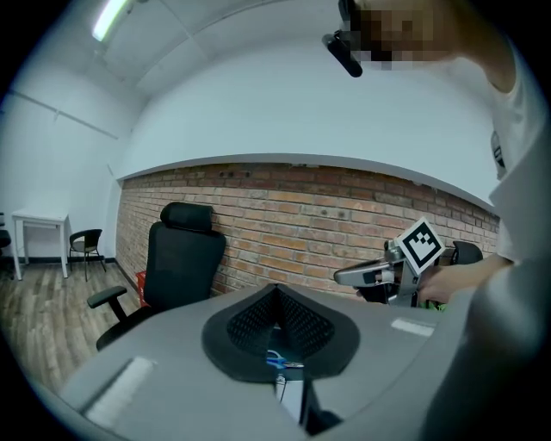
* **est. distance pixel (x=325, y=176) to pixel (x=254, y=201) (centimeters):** 39.8
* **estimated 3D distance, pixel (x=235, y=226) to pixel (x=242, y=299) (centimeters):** 67.0
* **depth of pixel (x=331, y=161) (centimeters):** 53.0
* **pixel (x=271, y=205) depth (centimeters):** 67.5
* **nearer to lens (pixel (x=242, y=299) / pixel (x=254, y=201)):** pixel (x=242, y=299)
